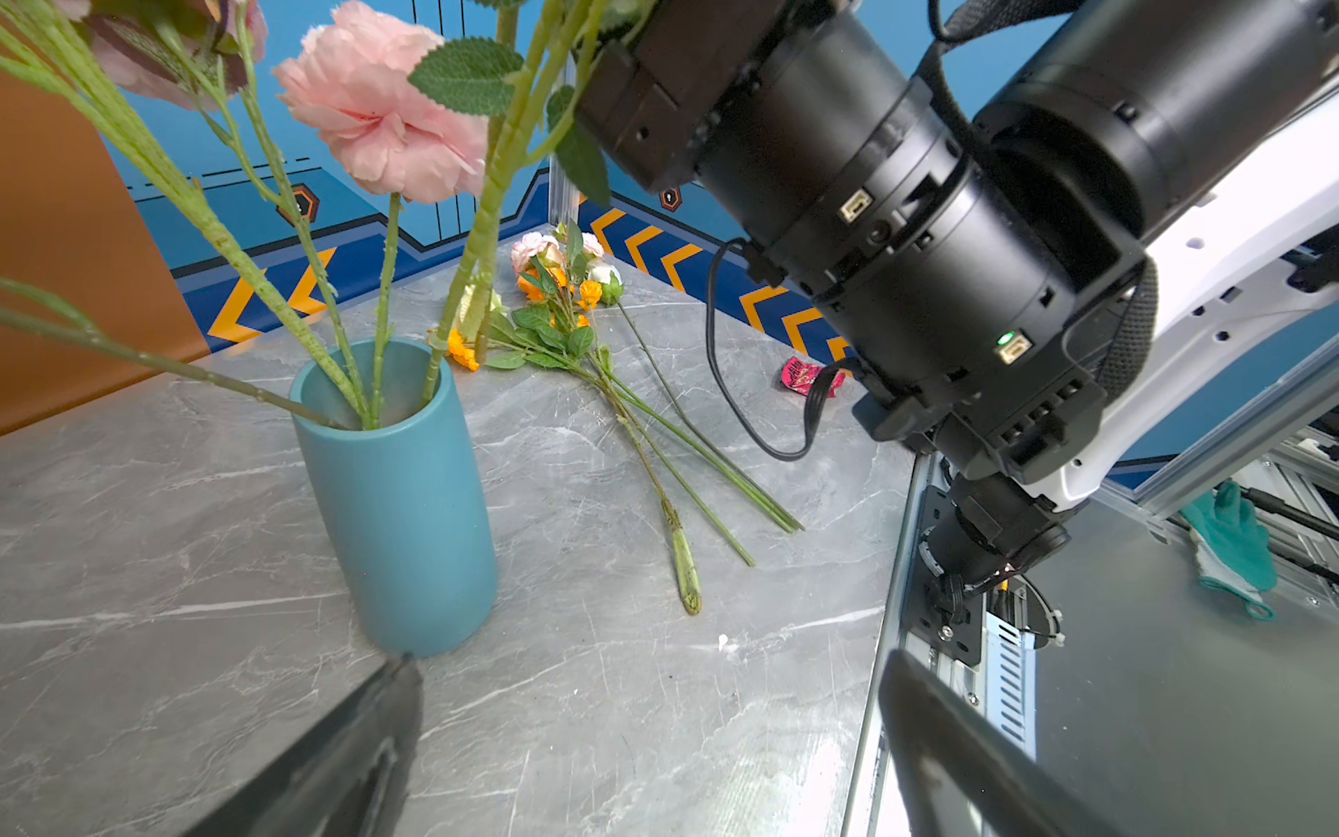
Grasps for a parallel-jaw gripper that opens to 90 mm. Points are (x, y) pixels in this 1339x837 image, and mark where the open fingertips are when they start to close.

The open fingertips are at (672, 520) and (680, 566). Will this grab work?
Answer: No

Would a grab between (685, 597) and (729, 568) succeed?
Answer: No

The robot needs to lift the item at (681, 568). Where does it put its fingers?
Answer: [[652, 544], [698, 541]]

